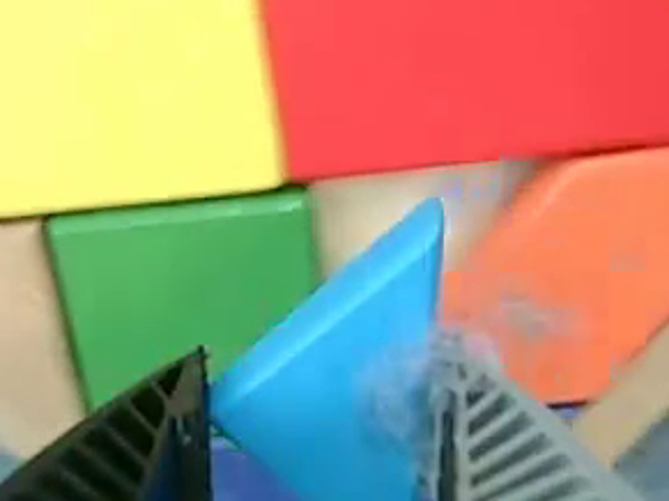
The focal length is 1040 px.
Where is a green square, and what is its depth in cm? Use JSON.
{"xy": [164, 281], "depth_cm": 13.7}
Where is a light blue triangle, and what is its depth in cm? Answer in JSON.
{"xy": [295, 401], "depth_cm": 12.3}
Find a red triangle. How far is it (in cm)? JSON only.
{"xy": [465, 14], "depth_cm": 12.3}
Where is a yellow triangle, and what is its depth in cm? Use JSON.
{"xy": [81, 63], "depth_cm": 12.7}
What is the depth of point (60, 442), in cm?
10.9
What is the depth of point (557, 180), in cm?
12.9
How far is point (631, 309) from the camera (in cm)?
13.6
